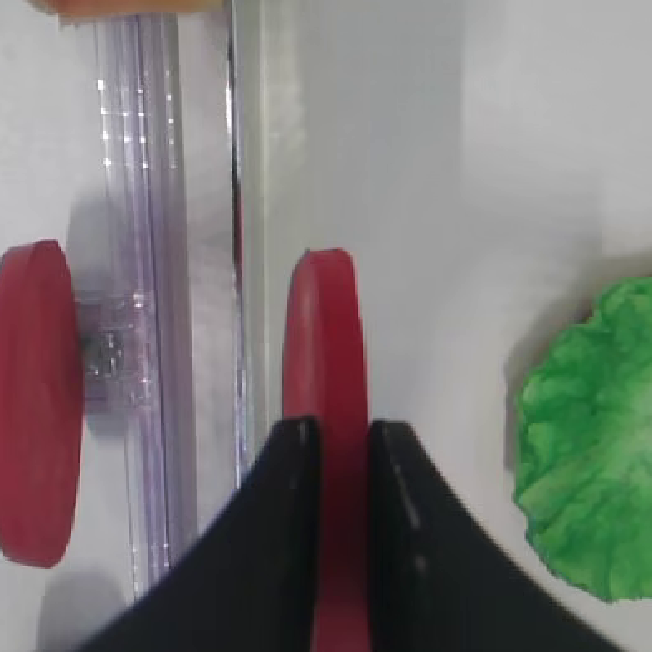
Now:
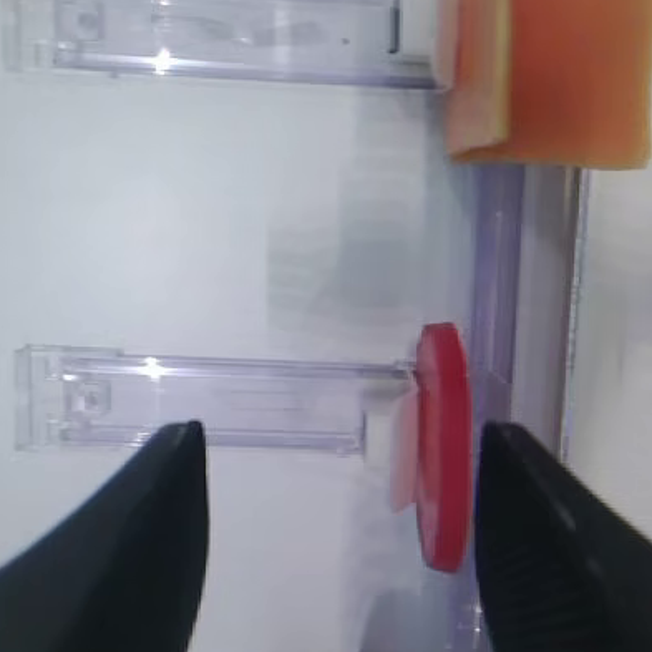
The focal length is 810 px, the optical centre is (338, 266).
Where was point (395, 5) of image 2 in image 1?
out of view
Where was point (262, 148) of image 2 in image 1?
out of view
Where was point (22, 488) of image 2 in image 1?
out of view
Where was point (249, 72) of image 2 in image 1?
out of view
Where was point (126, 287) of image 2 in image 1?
out of view
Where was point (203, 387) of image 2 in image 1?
out of view
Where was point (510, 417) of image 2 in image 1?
[188, 351]
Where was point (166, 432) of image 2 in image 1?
on the gripper
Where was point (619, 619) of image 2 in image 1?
on the gripper
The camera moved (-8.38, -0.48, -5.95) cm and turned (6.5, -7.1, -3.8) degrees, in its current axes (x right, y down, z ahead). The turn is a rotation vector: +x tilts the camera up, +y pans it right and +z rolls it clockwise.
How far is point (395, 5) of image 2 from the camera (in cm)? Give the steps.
Same point in image 1: out of view, so can't triangulate
Estimated depth ≈ 29.2 cm
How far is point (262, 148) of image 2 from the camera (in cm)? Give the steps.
Same point in image 1: out of view, so can't triangulate
Estimated depth ≈ 29.9 cm
